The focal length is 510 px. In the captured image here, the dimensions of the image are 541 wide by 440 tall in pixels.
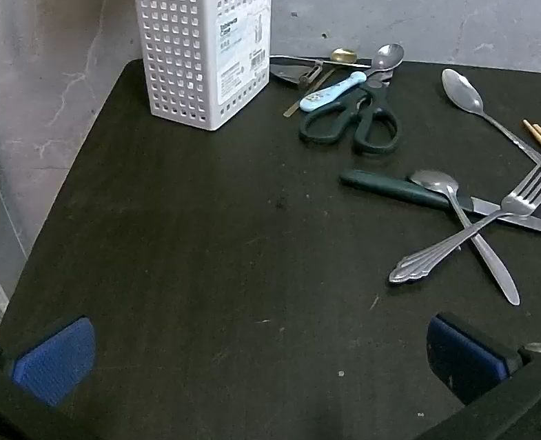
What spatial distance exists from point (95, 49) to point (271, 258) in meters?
0.37

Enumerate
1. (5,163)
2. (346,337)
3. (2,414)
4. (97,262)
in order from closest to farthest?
(2,414) < (346,337) < (97,262) < (5,163)

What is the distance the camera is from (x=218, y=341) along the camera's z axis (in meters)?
0.28

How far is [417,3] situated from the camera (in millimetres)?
502

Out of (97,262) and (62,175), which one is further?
(62,175)

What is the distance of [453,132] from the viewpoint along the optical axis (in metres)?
0.44

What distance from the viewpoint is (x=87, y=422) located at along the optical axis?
236mm

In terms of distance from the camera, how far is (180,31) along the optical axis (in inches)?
14.87

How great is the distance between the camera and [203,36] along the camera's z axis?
370 millimetres

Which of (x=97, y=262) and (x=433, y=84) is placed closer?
(x=97, y=262)

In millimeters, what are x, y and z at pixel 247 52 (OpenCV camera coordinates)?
(-20, -146, 431)

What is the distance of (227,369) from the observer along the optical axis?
26.6 cm

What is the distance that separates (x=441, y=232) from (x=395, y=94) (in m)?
0.19

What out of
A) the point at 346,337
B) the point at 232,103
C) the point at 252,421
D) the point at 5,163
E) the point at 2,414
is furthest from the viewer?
the point at 5,163

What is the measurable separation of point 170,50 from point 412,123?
0.730ft

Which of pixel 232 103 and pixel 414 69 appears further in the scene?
pixel 414 69

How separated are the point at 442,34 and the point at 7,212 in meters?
0.66

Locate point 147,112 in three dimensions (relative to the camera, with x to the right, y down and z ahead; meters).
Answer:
(-0.113, -0.099, 0.456)

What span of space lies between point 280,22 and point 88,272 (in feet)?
1.14

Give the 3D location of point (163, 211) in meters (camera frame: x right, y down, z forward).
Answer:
(-0.075, -0.006, 0.358)

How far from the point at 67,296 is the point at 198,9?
22.5cm

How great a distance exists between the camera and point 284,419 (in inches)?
9.63

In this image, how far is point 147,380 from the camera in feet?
0.85
